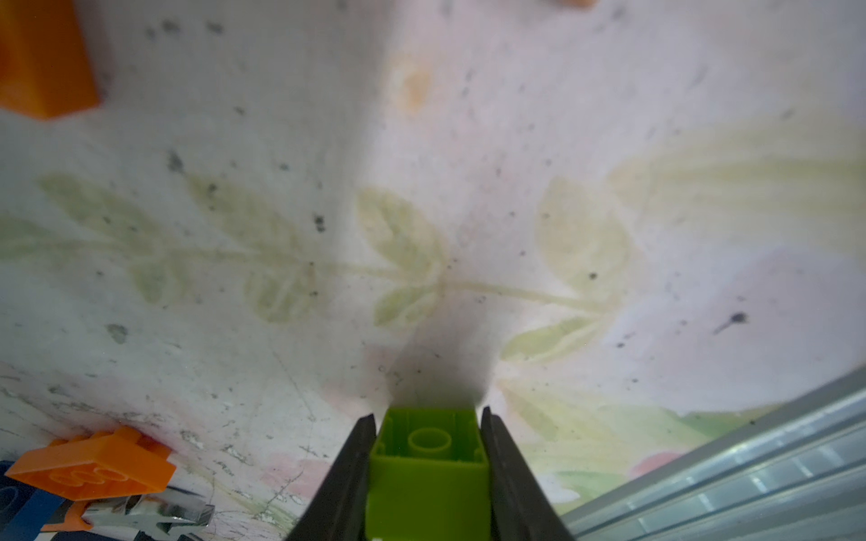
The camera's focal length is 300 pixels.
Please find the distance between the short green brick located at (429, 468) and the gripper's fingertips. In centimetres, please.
I'd put it at 1.8 centimetres.
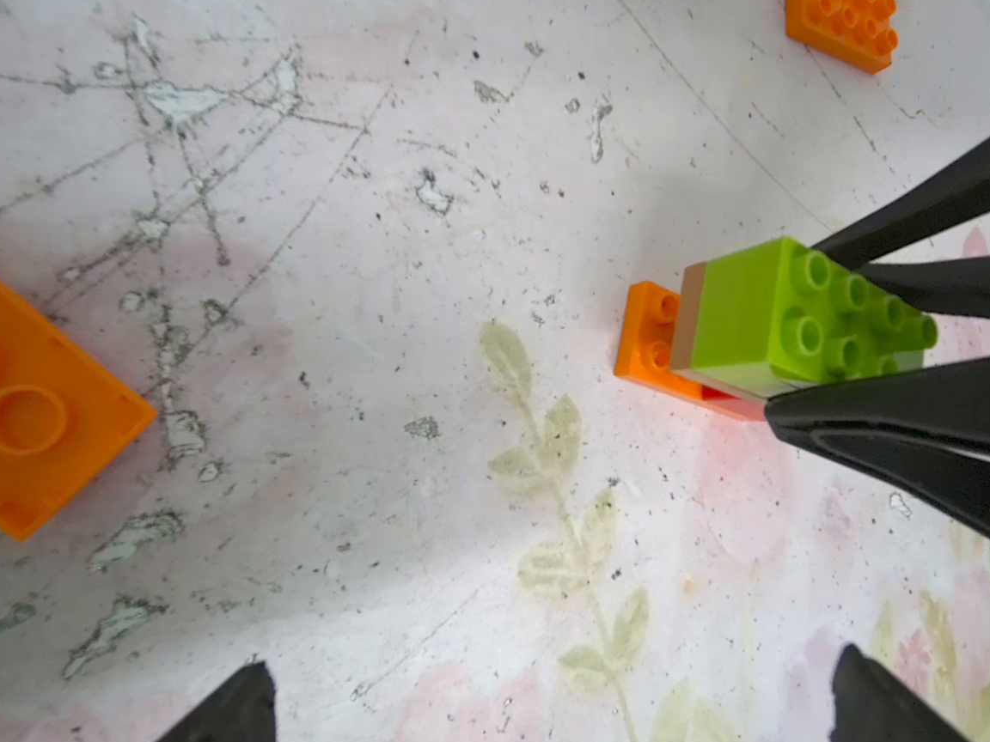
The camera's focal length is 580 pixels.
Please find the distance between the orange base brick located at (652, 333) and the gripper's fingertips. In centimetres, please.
I'd put it at 12.3 centimetres.
